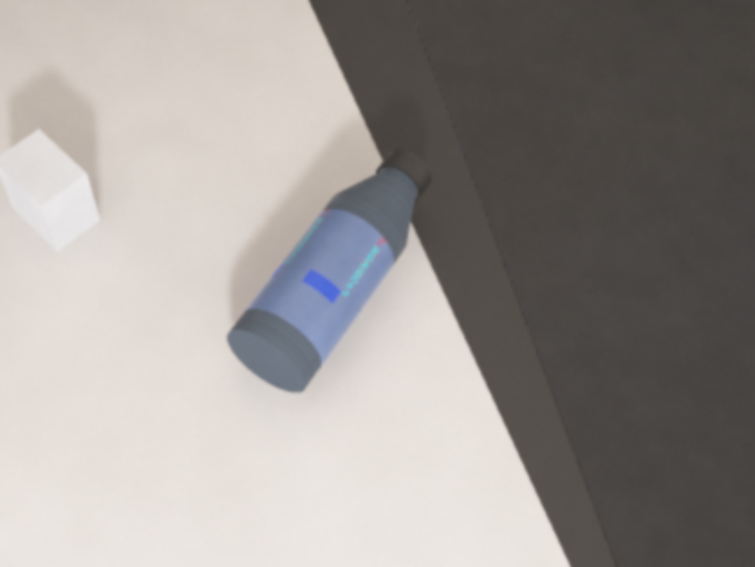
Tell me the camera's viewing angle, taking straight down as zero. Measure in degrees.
32
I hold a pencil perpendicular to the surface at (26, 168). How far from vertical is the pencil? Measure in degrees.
0
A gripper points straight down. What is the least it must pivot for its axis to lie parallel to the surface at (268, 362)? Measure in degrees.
0
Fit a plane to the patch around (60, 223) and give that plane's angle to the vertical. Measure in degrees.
0
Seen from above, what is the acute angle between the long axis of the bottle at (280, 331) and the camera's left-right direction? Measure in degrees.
59
